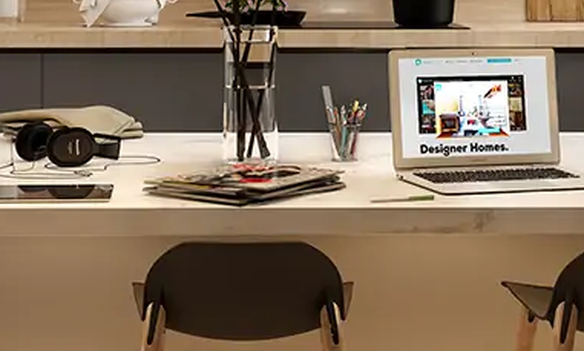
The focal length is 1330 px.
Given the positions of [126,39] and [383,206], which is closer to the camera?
[383,206]

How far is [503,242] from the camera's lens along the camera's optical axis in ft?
8.43

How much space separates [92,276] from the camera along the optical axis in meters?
2.53

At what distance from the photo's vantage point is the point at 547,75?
2.60 meters

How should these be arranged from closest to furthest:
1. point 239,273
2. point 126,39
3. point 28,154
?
point 239,273 < point 28,154 < point 126,39

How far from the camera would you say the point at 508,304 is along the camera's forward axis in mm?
2595

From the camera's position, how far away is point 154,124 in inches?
162

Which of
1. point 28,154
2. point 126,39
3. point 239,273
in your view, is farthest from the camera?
point 126,39

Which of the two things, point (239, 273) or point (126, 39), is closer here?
point (239, 273)

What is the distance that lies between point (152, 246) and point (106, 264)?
0.09 metres

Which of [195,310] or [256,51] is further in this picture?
[256,51]

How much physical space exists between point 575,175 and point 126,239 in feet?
2.77

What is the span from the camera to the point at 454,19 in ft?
15.6

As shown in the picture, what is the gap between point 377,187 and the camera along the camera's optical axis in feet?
7.75

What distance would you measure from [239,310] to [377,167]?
580 mm

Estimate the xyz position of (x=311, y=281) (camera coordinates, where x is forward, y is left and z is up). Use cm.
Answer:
(214, -3, -17)

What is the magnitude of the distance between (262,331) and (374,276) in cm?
48

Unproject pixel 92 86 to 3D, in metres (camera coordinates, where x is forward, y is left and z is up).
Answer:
(4.09, 0.61, 0.27)

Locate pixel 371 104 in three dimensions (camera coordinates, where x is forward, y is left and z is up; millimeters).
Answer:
(4123, -246, 218)

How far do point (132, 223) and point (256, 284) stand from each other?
0.22m

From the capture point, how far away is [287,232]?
2.18 meters

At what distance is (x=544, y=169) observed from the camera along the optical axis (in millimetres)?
2520

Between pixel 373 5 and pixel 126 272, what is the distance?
7.87ft
